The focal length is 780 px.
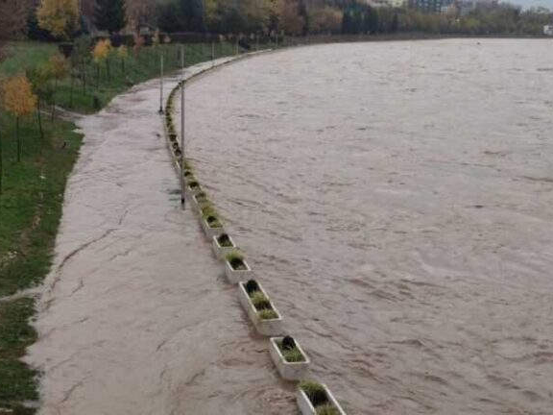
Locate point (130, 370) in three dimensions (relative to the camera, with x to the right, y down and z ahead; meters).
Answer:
(-2.89, 3.22, 15.40)

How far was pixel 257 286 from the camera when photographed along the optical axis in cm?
1940

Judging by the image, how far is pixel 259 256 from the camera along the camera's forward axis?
23.3m

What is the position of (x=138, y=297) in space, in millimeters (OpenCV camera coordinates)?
(-3426, 2233, 19387)

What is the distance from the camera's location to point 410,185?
32443mm

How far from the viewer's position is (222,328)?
1776cm

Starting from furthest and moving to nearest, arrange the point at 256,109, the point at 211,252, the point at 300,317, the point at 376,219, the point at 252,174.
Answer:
the point at 256,109
the point at 252,174
the point at 376,219
the point at 211,252
the point at 300,317

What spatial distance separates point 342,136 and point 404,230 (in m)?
19.0

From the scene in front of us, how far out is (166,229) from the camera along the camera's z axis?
25355 mm

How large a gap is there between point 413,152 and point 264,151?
753cm

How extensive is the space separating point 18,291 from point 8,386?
17.2 feet

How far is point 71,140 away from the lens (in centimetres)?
3992

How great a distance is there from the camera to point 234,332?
17509 mm

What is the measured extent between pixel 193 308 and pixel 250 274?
91.9 inches

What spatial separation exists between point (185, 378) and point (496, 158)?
26.7 metres

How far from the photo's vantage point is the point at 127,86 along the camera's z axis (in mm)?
69370

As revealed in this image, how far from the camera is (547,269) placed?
22.8 metres

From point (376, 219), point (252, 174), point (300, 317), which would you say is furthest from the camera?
point (252, 174)

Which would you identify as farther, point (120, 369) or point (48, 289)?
point (48, 289)

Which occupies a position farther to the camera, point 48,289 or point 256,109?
point 256,109

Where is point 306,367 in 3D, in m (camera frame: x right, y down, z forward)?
(0.59, 3.13, 15.36)

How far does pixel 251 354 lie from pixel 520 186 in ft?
64.4

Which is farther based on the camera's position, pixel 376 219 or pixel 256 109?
pixel 256 109
